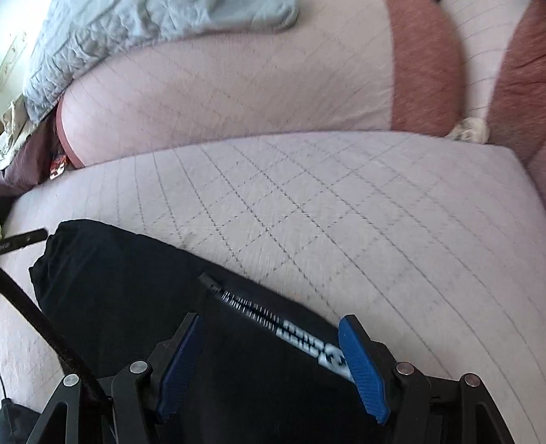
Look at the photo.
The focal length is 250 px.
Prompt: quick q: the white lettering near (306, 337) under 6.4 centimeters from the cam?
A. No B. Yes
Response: A

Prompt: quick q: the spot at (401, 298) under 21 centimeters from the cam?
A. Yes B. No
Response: A

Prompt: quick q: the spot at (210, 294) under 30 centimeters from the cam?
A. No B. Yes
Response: B

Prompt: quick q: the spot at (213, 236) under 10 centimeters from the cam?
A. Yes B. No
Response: B

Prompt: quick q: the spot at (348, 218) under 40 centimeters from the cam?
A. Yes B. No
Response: A

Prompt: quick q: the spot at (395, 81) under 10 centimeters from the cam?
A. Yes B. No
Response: B

